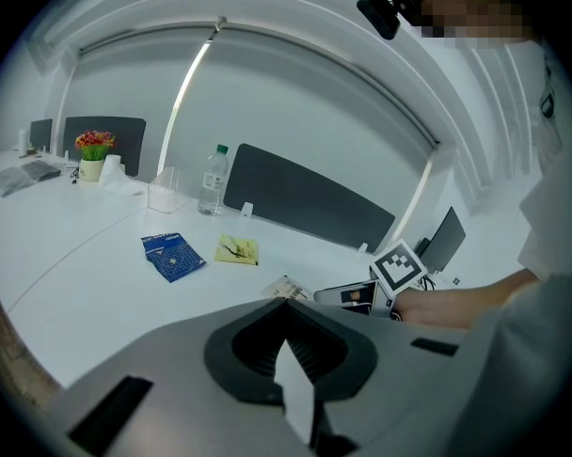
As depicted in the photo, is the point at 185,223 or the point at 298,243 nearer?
the point at 185,223

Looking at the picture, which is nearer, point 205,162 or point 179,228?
point 179,228

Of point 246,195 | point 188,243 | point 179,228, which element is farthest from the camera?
point 246,195

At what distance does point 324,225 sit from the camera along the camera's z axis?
598 millimetres

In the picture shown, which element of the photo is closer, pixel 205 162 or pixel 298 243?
pixel 298 243

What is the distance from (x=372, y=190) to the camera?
86.5 centimetres

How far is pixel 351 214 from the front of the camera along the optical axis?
59.4 cm

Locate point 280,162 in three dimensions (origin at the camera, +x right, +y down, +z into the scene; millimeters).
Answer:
(-18, -232, 469)

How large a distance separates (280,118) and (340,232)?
665 mm

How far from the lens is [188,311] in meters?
0.156

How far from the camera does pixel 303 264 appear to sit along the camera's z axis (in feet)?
1.269

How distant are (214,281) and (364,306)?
0.259 metres

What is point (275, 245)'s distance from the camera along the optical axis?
0.421 metres

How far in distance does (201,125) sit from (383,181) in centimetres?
117.4

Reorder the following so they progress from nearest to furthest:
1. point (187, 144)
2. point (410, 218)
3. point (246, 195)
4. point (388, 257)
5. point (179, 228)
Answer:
point (388, 257)
point (179, 228)
point (246, 195)
point (187, 144)
point (410, 218)

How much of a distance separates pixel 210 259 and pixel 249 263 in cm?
8.4

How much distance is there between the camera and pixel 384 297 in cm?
16.8

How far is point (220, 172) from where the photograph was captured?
0.383 meters

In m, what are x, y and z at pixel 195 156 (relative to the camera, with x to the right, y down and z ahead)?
(-0.504, -0.403, 0.664)

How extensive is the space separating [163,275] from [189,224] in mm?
191

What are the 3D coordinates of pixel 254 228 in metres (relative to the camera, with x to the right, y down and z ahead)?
(-0.106, 0.001, 0.471)

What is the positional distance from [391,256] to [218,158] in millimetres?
467

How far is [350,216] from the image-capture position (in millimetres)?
597
